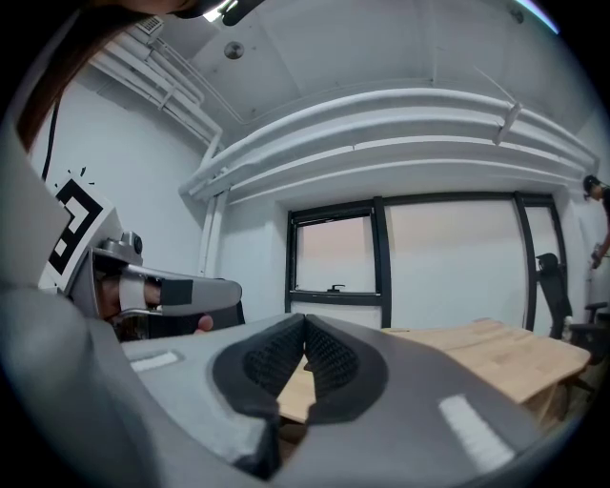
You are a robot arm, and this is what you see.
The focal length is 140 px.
Calculate the distance from pixel x=220, y=273 to pixel x=251, y=309. (in centimeters) Number only. 60
depth of pixel x=251, y=309
(in centimeters) Number only. 121
Does pixel x=267, y=230 fall at a range of less than 70 cm from the camera? nope
